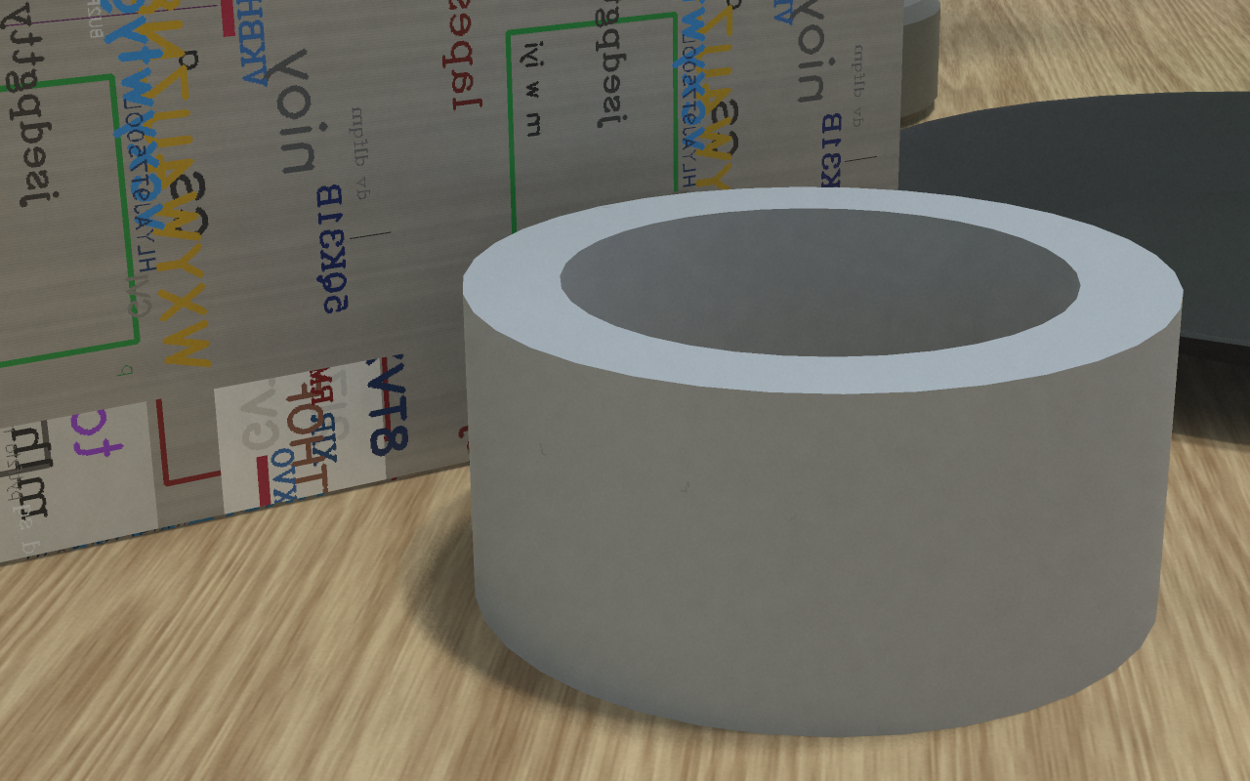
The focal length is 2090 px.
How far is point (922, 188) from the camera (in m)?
0.49
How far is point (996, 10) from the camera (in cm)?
81.0
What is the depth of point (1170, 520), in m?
0.34
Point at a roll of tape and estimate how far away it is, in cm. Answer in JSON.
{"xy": [820, 472], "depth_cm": 26.2}
